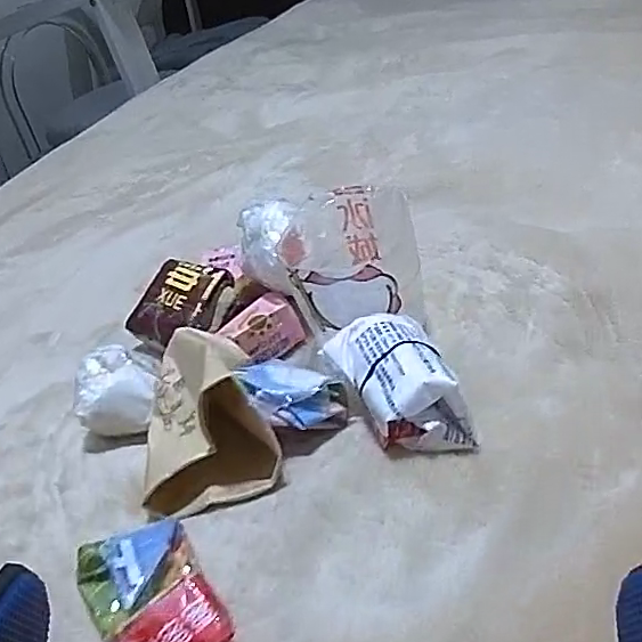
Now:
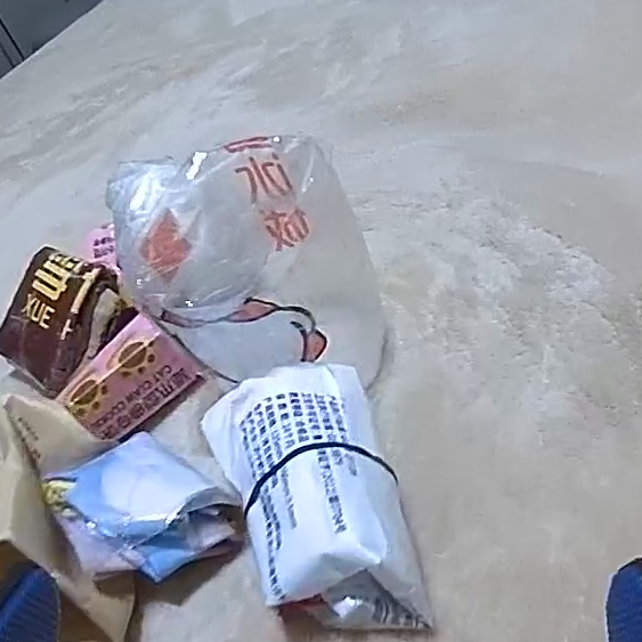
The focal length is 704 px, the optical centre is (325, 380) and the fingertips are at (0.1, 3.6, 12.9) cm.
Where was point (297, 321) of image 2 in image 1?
[389, 285]
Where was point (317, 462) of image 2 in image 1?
[412, 348]
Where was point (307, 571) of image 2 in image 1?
[412, 395]
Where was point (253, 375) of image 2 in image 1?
[359, 318]
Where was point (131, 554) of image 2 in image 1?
[286, 415]
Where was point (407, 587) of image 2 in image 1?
[466, 416]
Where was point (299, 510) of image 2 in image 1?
[406, 367]
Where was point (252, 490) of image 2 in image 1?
[368, 371]
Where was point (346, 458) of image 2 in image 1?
[428, 349]
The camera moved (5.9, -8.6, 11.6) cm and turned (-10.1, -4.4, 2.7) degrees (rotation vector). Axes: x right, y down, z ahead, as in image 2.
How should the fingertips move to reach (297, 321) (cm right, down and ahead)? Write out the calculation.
Match in image 1: (389, 285)
Lens distortion: small
Without the rotation = (389, 285) rotated by (10.1, 4.4, -2.7) degrees = (440, 148)
Disparity in y = 148 - 321 = -173 px
Pixels from centre = 148 - 380 = -232 px
Depth = (focal length * move down - pixels from centre * move ahead) / disparity = (704 * (-8.6) - (-232) * 11.6) / (-173) = (-6054.4 - (-2691.2)) / (-173) = -3363.2 / (-173) = 19.4 cm
Right of the camera = (x - centre x) * depth / focal length = (297 - 325) * 19.4 / 704 = -0.8 cm
Down from the camera = (y - centre y) * depth / focal length = (321 - 380) * 19.4 / 704 = -1.6 cm
From the fingertips = (right, down, depth) - fingertips = (-0.8, -1.6, 19.4) - (0.1, 3.6, 12.9) = (-0.9, -5.2, 6.5) cm
Would closing now pinch that exact spot? no
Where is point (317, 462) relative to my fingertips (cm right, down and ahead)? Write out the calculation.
Match in image 1: (412, 348)
Lens distortion: small
Without the rotation = (412, 348) rotated by (10.1, 4.4, -2.7) degrees = (466, 214)
Disparity in y = 214 - 462 = -248 px
Pixels from centre = 214 - 380 = -166 px
Depth = (focal length * move down - pixels from centre * move ahead) / disparity = (704 * (-8.6) - (-166) * 11.6) / (-248) = (-6054.4 - (-1925.6)) / (-248) = -4128.8 / (-248) = 16.6 cm
Right of the camera = (x - centre x) * depth / focal length = (317 - 325) * 16.6 / 704 = -0.2 cm
Down from the camera = (y - centre y) * depth / focal length = (462 - 380) * 16.6 / 704 = 1.9 cm
From the fingertips = (right, down, depth) - fingertips = (-0.2, 1.9, 16.6) - (0.1, 3.6, 12.9) = (-0.3, -1.7, 3.7) cm
Would closing now pinch that exact spot? no
